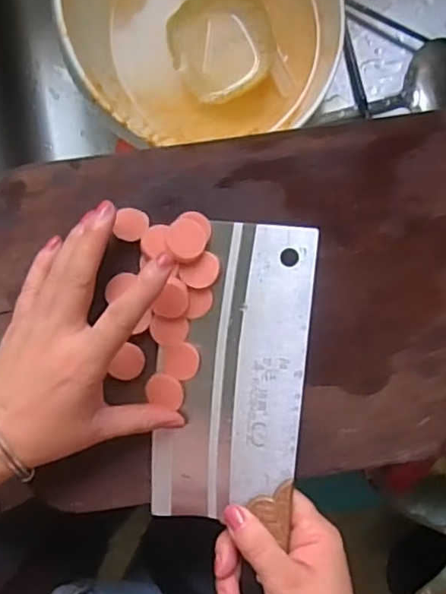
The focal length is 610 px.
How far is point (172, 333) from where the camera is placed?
368mm

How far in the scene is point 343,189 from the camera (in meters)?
0.378

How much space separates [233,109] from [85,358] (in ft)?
1.070

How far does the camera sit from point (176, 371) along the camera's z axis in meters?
0.368

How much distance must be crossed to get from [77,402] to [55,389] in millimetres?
14

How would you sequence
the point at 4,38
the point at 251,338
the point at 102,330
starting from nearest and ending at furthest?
the point at 102,330, the point at 251,338, the point at 4,38

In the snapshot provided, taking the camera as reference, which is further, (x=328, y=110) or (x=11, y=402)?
(x=328, y=110)

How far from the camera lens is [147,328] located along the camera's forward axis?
368 millimetres

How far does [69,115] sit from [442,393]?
1.396 ft

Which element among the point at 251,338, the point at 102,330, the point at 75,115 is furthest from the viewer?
the point at 75,115

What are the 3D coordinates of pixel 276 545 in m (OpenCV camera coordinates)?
(0.030, 0.143, 0.345)

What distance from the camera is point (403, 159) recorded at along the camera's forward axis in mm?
381

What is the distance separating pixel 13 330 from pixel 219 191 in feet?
0.484

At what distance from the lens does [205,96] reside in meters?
0.561

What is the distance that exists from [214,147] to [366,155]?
93mm

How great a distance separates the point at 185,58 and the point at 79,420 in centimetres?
36.9

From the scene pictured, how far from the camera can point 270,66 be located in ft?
1.838

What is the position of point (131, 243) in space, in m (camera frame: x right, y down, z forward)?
(-0.054, -0.032, 0.360)

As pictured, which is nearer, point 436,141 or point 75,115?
point 436,141

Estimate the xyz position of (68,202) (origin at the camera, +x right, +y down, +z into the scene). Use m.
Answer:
(-0.094, -0.057, 0.368)

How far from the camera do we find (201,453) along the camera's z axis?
37.2 cm

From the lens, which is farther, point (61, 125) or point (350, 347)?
point (61, 125)

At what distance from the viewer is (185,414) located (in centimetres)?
37.2
